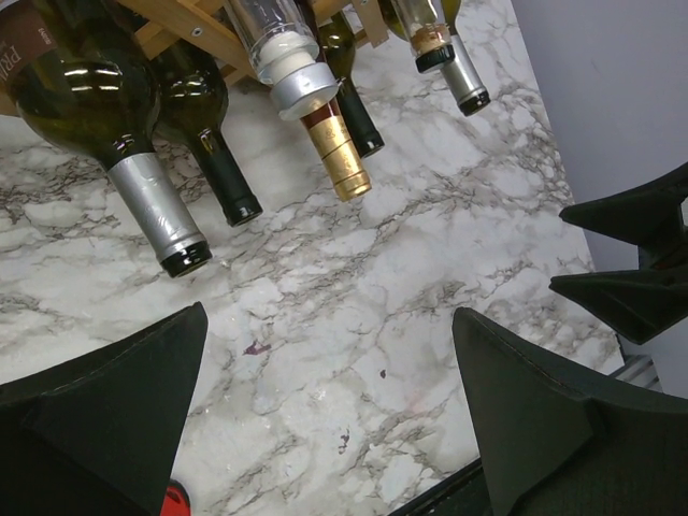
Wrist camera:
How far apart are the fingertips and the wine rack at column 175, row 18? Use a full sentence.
The gap between the jaw tips and the wine rack is about 0.212 m.
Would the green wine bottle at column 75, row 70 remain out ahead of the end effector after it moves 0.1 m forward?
yes
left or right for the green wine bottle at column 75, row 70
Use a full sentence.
The green wine bottle at column 75, row 70 is positioned to the gripper's left.
